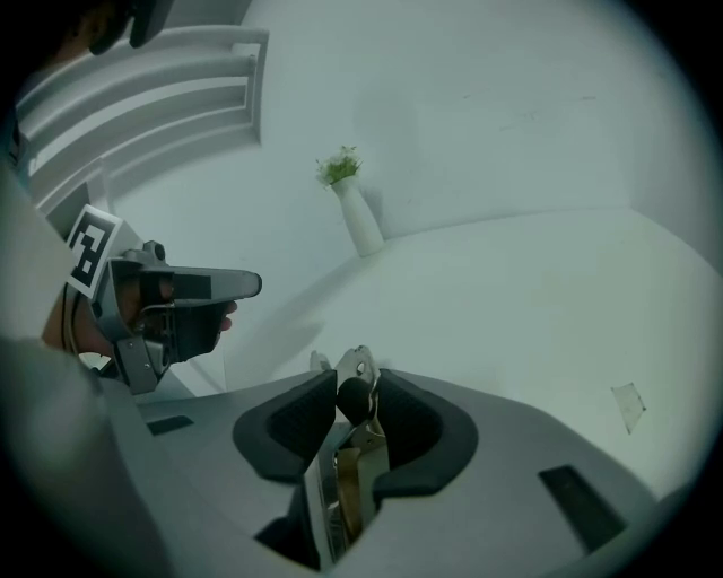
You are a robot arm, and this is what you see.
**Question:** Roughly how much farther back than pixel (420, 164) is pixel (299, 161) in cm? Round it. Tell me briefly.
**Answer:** 28 cm behind.

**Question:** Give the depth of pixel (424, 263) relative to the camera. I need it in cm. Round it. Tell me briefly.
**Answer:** 32 cm or so.

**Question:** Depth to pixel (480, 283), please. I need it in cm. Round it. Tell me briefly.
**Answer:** Close to 20 cm.

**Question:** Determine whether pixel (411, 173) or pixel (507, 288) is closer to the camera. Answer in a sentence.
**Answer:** Pretty sure it's pixel (507, 288).

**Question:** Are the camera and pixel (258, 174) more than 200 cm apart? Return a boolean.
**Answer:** false

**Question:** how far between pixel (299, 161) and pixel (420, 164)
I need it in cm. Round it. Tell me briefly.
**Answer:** Estimated: 60 cm.

